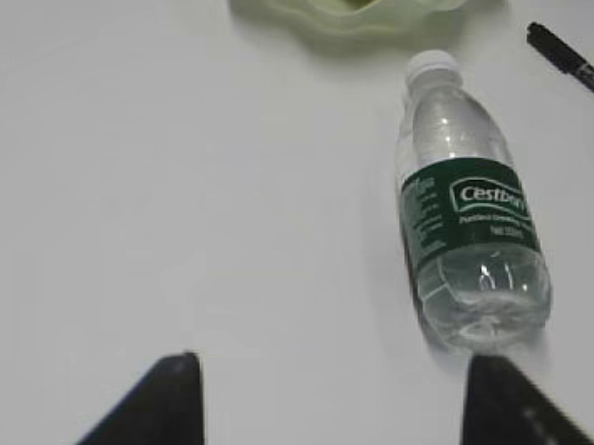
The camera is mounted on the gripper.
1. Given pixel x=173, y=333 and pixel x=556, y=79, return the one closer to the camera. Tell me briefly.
From the camera's viewpoint, the closer of pixel x=173, y=333 and pixel x=556, y=79 is pixel x=173, y=333.
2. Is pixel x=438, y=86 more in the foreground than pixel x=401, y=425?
Nope.
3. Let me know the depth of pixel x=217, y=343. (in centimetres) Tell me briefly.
The distance between the lens and pixel x=217, y=343 is 39.0 cm.
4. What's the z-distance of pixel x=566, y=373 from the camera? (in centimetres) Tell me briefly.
Pixel x=566, y=373 appears at a camera distance of 39.0 cm.
